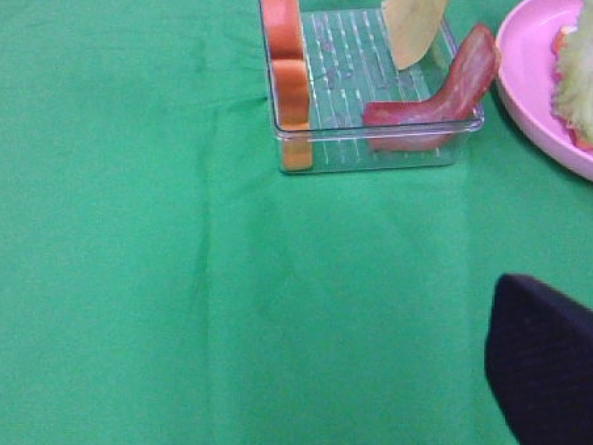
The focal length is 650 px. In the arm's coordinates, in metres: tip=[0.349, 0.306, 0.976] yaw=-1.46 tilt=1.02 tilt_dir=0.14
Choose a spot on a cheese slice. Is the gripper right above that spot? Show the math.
Cheese slice: pixel (413, 8)
Where the gripper would land: below the image
Gap right in the image ≈ 0.137 m
Gap up in the image ≈ 0.341 m
Image right, in the arm's axes = (cos(yaw), sin(yaw)) = (cos(-1.46), sin(-1.46)) = (0.111, -0.994)
Image up, in the arm's axes = (-sin(yaw), cos(yaw)) = (0.994, 0.111)
Move = gap right × image right + gap up × image up = 0.137 × (0.111, -0.994) + 0.341 × (0.994, 0.111) = (0.354, -0.098) m
Target = tip + move = (0.349, 0.306) + (0.354, -0.098) = (0.703, 0.208) m
Distance to move = √(0.354² + (-0.098)²) = 0.367 m
Lined up (within 0.02 m)? 0.367 ≥ 0.02, so no
